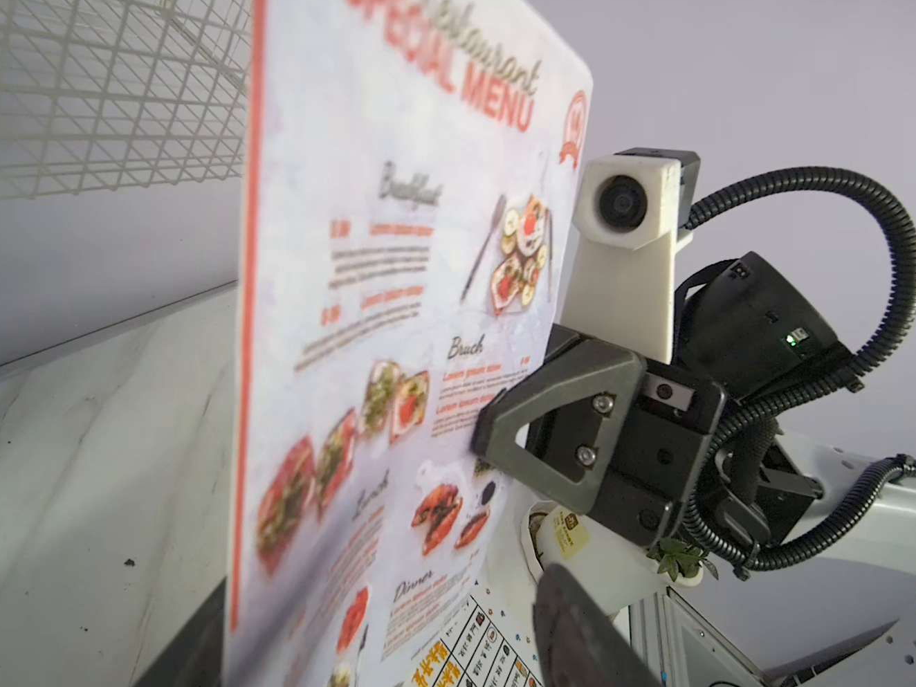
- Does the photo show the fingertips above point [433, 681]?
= yes
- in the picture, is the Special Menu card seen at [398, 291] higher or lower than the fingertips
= higher
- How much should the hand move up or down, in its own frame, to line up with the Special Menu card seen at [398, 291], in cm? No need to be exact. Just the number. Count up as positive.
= 5
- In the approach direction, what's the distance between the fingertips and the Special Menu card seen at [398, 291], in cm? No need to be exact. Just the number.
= 2
